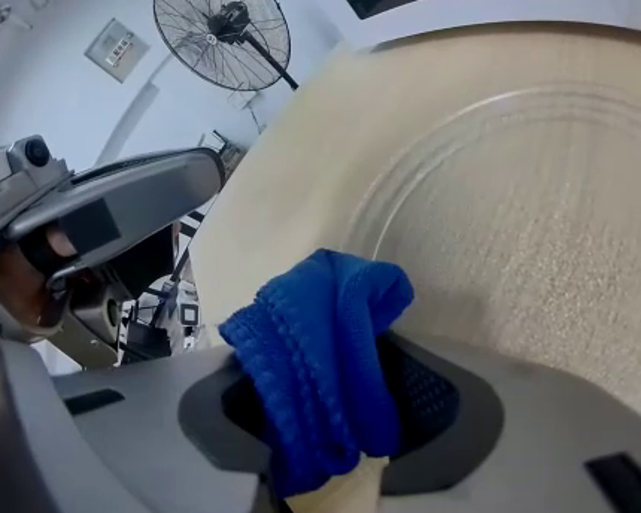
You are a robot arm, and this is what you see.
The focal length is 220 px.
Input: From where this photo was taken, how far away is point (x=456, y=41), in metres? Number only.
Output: 0.146
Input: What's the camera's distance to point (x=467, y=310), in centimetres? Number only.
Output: 9.2
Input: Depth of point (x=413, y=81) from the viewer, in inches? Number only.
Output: 6.7
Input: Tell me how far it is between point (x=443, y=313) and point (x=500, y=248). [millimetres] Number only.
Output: 42
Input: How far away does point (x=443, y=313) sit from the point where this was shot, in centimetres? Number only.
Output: 9.9
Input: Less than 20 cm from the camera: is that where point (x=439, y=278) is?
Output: Yes.
